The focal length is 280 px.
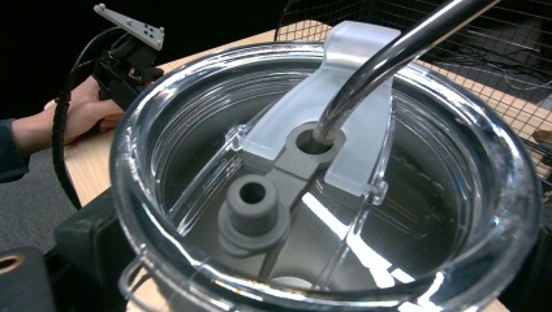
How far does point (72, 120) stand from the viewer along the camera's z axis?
342 mm

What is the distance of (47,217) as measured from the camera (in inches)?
42.47

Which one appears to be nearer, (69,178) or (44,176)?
(69,178)

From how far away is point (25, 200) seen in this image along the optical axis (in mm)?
1126

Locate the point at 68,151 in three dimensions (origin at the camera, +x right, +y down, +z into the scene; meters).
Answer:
(-0.272, -0.006, 0.368)

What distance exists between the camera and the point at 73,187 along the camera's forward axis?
13.15 inches

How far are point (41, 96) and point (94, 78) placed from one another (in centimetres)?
103.9

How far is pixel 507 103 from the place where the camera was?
432 millimetres

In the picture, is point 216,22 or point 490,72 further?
point 490,72

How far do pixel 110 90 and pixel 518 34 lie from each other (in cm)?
236.9

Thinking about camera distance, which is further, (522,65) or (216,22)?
(522,65)

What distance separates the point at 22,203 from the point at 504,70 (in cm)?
263.4

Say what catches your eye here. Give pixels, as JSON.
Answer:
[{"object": "grey plug", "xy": [254, 215]}, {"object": "cup", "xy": [326, 181]}, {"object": "metal straw", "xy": [384, 61]}]

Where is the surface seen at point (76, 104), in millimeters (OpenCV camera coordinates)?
(-243, -63, 343)

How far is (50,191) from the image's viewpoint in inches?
45.68

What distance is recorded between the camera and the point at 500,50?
6.108 ft

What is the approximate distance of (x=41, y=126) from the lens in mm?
357

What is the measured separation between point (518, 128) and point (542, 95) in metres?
1.705
